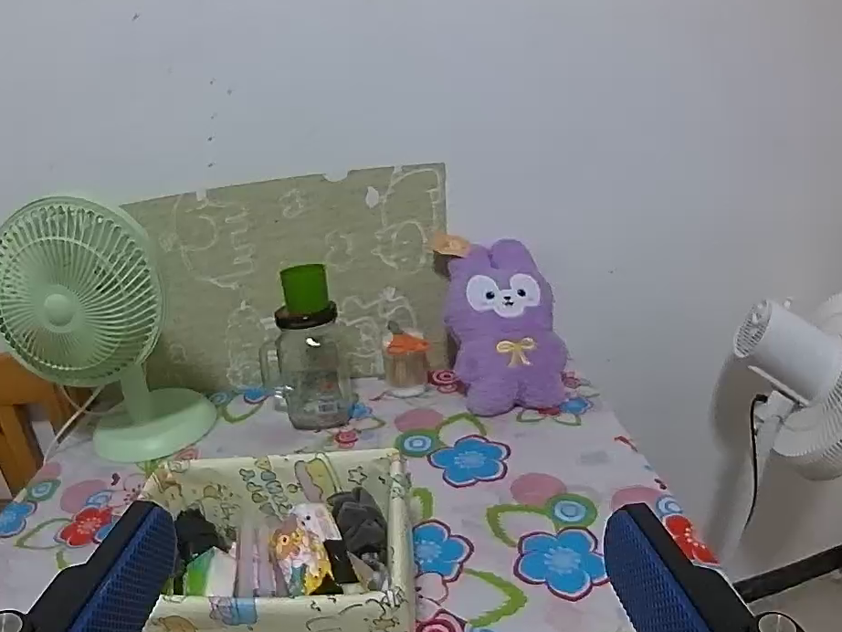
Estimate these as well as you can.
Looking from the camera, where would a wedge on the green desk fan @ (70,285) stop it from drifting sideways into the white fan @ (841,367), right or left? Format: JSON

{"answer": "right"}

To check whether a tray fits between them, you run a ruler from the purple plush rabbit toward the white fan @ (841,367). Which way in the picture does it point, left or right? Format: JSON

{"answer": "right"}

Switching this landscape shot to portrait by rotating it 90 degrees to the right, is the green desk fan @ (70,285) above or below the purple plush rabbit? Format: JSON

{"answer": "above"}

